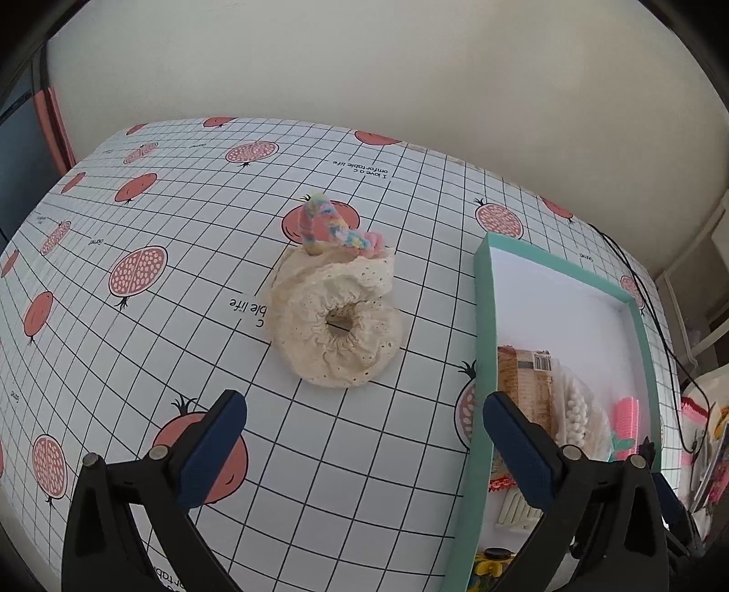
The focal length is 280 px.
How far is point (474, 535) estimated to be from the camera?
0.107 m

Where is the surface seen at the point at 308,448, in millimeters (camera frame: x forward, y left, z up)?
(150, 32, -80)

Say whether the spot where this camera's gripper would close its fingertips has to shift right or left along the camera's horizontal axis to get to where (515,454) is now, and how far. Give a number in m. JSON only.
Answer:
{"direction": "right", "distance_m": 0.052}

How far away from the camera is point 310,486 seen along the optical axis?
0.453 feet

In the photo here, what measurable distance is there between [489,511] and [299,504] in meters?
0.120

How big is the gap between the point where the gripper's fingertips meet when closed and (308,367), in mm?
41

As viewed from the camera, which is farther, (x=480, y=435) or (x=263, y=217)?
(x=263, y=217)

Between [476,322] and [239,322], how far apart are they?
17.8 centimetres

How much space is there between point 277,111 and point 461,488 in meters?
0.586

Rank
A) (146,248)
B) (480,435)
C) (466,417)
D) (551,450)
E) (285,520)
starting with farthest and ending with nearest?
(146,248) → (466,417) → (480,435) → (285,520) → (551,450)

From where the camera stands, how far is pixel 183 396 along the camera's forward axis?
153 millimetres

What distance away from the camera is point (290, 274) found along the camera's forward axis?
0.165 meters

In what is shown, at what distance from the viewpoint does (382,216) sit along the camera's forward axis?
0.843 ft

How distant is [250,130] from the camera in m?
0.344

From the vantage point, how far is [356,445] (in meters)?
0.154

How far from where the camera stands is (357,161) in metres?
0.308

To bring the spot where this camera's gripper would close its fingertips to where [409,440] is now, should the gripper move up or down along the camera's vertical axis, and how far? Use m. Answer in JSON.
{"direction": "down", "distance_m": 0.044}

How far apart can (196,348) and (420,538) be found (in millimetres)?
194

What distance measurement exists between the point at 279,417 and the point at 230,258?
5.41 inches

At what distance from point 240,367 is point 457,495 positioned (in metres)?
0.163

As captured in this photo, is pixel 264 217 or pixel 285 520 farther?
pixel 264 217

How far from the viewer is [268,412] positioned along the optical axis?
0.157 metres

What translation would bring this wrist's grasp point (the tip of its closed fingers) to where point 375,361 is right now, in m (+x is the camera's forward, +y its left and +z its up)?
(0.034, -0.007, 0.006)

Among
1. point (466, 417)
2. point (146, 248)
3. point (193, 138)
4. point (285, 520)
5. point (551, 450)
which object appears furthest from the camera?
point (193, 138)

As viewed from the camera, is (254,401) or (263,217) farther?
(263,217)

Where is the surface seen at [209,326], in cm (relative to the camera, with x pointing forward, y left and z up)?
(18.1, 11.1, -1.0)

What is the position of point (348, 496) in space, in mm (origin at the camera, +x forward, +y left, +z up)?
(138, 9, -106)
